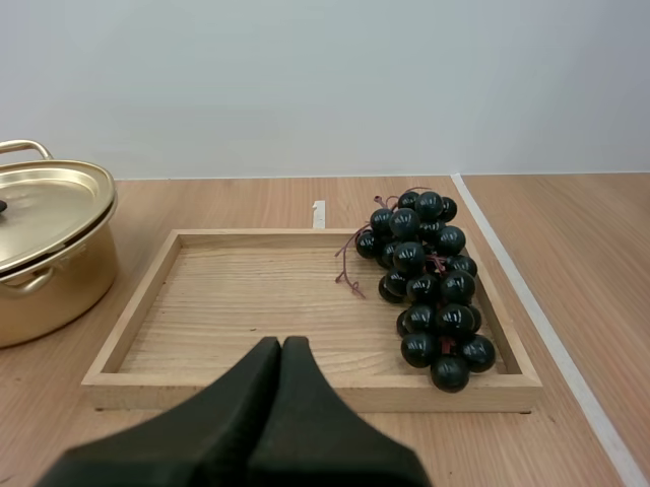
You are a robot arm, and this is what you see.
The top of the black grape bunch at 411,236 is 7.2 cm above the tabletop.
